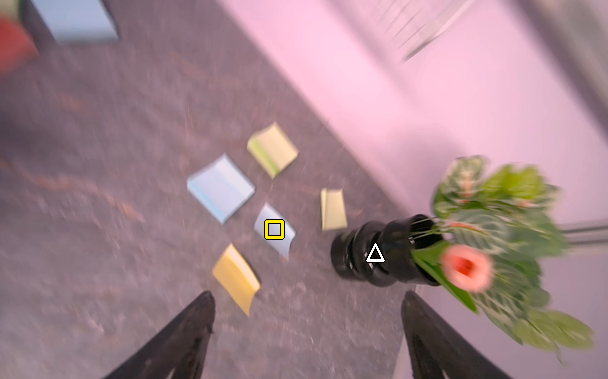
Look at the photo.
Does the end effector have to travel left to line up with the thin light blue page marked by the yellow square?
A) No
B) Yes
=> B) Yes
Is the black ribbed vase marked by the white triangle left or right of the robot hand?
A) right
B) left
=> A) right
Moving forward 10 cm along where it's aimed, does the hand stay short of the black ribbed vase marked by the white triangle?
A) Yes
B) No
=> A) Yes
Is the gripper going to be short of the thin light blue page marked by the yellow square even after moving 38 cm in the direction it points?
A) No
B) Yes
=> A) No
